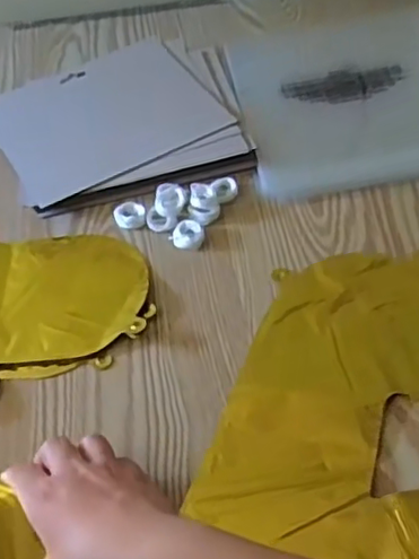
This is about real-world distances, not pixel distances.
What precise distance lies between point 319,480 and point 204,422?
0.085m

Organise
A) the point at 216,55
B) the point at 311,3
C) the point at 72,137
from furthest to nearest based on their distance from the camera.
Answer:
the point at 311,3
the point at 216,55
the point at 72,137

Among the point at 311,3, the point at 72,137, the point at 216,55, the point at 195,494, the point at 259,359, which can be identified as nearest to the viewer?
the point at 195,494

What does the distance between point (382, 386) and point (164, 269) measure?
0.194 m

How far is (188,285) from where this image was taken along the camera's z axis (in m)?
0.536

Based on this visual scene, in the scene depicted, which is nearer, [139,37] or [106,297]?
[106,297]

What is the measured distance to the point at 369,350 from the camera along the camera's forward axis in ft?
1.563

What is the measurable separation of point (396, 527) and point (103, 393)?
212 millimetres

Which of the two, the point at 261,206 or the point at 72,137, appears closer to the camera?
the point at 261,206

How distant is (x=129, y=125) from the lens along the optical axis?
2.116 ft

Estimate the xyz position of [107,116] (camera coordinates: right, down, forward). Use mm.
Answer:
(-95, -151, 657)

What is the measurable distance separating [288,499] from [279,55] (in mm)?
462

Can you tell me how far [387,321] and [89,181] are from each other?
0.938 feet

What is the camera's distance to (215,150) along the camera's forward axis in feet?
2.027

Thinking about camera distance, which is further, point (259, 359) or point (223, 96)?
point (223, 96)

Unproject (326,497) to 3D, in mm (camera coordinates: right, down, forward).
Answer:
(71, 132, 409)

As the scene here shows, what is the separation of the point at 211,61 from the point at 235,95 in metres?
0.060

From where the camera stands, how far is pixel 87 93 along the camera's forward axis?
0.684 metres

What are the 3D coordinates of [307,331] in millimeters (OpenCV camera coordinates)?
(70, 38, 493)

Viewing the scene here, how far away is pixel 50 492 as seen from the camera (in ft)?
1.182

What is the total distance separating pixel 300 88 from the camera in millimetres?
676

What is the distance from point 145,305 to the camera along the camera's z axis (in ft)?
1.693

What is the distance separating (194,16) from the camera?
0.786 meters
